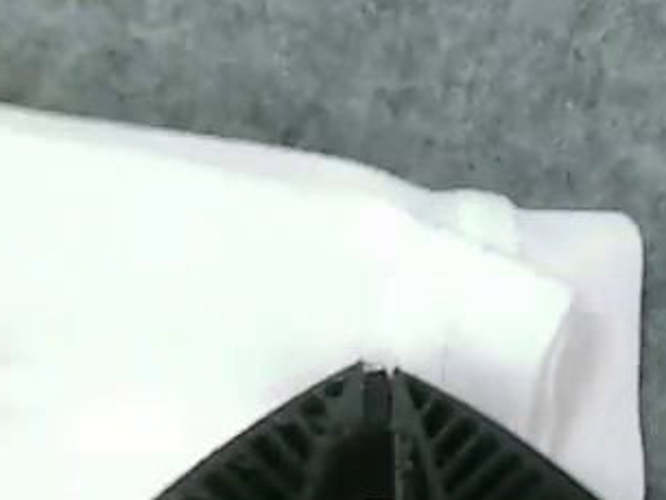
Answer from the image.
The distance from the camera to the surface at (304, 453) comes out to 11.4 centimetres.
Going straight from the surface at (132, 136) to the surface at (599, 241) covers 6.2 centimetres.
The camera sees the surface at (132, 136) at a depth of 12.8 centimetres.
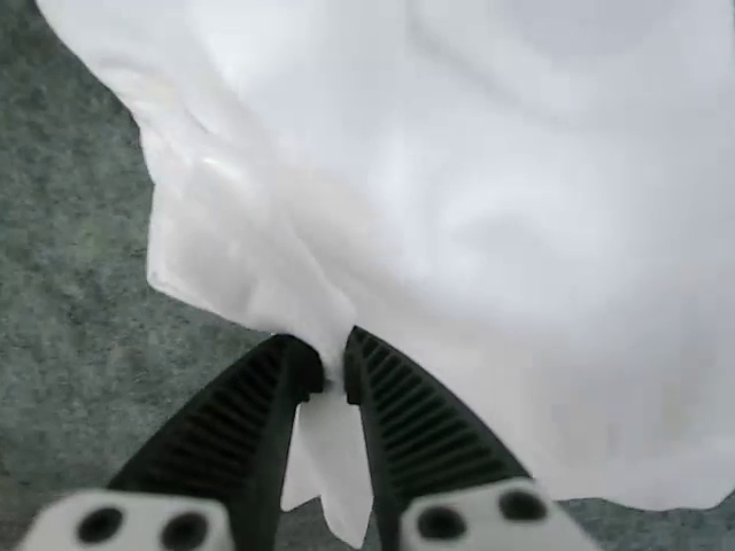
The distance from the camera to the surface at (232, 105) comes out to 13.8 centimetres.
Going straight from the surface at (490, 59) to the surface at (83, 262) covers 14.2 centimetres.
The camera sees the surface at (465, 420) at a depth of 9.6 centimetres.
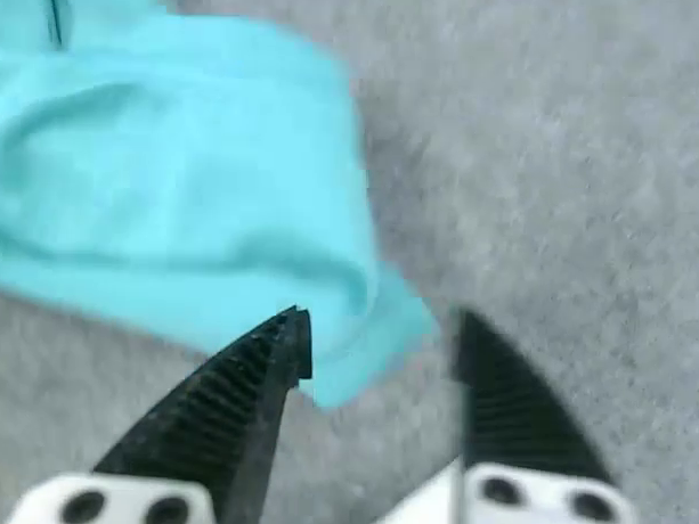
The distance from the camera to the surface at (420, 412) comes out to 25.8 centimetres.
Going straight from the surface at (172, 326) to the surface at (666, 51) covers 26.2 centimetres.
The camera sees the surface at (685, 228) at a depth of 27.1 centimetres.
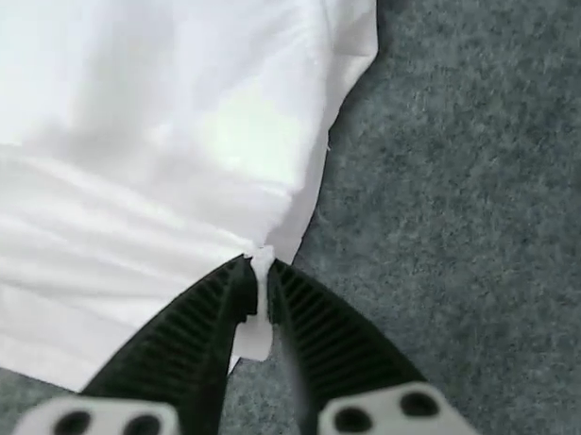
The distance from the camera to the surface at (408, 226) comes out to 18.2 centimetres.
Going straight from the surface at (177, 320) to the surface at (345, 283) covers 9.9 centimetres.
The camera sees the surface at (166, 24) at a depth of 15.5 centimetres.
